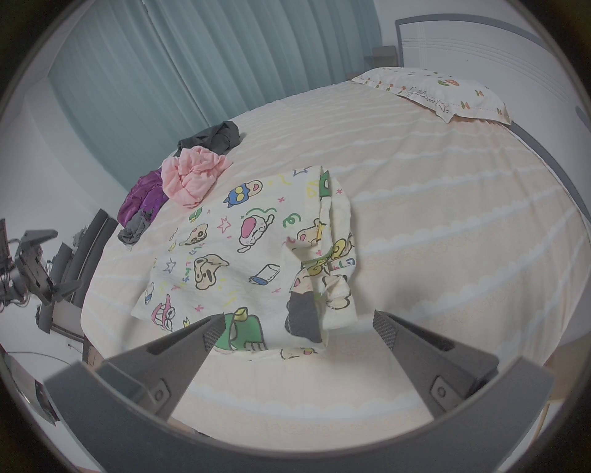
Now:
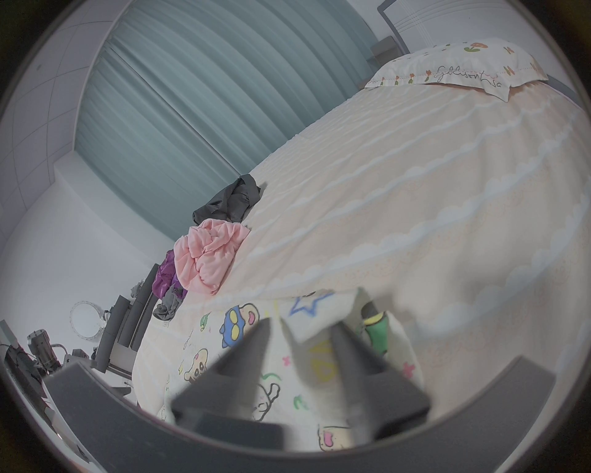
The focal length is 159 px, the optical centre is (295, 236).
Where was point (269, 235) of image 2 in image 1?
[253, 164]
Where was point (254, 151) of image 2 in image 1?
[232, 109]
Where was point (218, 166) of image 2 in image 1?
[189, 112]
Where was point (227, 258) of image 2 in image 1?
[211, 179]
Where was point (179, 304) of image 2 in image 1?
[146, 227]
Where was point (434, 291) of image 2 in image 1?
[354, 187]
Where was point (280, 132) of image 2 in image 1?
[262, 95]
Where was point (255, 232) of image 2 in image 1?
[237, 164]
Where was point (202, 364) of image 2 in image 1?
[202, 232]
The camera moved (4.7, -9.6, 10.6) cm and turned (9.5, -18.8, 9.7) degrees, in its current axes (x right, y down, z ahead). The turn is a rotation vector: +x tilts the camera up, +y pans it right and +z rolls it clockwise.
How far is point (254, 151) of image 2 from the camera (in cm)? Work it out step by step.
In image 1: (232, 109)
Lens distortion: too large to triangulate
Estimated depth: about 128.4 cm
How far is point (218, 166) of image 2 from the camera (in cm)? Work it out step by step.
In image 1: (189, 112)
Lens distortion: too large to triangulate
Estimated depth: about 136.6 cm
